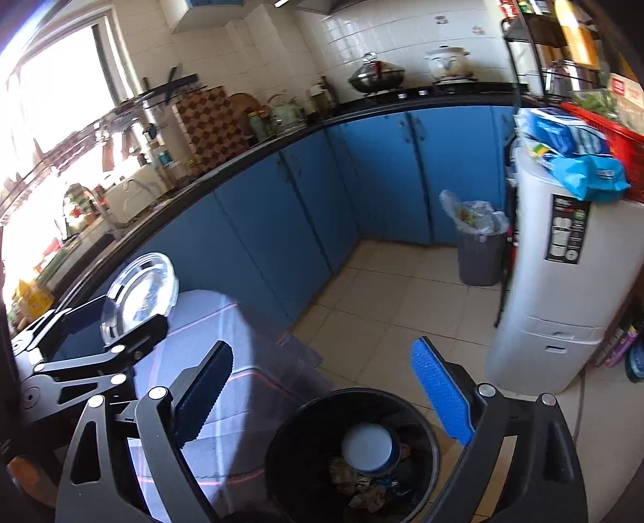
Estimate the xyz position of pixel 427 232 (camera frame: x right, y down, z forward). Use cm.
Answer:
(56.1, -21.7, 121.9)

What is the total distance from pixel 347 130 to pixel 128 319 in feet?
3.943

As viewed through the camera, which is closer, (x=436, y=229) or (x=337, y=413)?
(x=337, y=413)

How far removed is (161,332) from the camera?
5.25 inches

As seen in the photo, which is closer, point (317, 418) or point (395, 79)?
point (317, 418)

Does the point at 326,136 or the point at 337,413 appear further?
the point at 326,136

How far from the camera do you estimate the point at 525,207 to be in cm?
33.9

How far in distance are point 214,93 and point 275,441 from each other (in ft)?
4.715

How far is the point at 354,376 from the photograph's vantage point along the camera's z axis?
88.4 centimetres

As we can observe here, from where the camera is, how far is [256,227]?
3.051 ft

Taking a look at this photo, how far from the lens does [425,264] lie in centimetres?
120.3

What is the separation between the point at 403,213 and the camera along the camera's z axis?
1.225 metres

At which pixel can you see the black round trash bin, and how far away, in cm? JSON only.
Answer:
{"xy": [354, 406], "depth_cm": 34.0}

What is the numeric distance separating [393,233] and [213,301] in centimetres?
112.5

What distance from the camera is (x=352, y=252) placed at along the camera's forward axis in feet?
4.897

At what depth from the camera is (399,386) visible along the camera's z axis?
0.788 metres

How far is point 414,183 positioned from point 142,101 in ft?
4.333

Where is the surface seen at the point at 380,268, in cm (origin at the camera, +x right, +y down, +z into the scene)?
(31.2, -2.5, 130.5)
